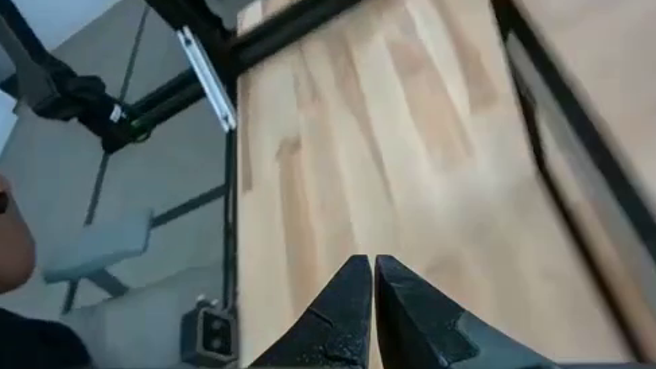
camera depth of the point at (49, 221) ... 100 inches.
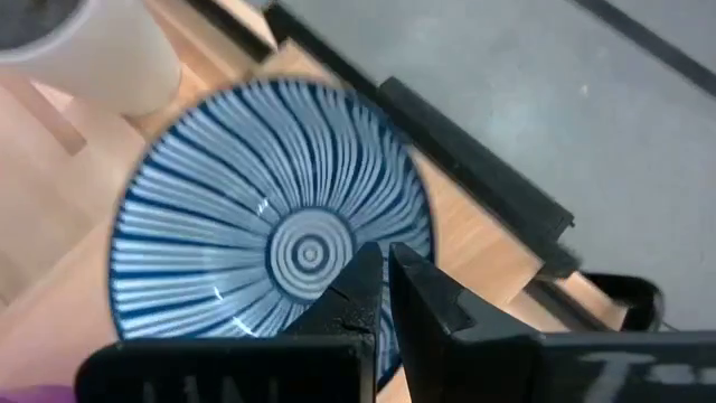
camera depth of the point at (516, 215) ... 7 inches.
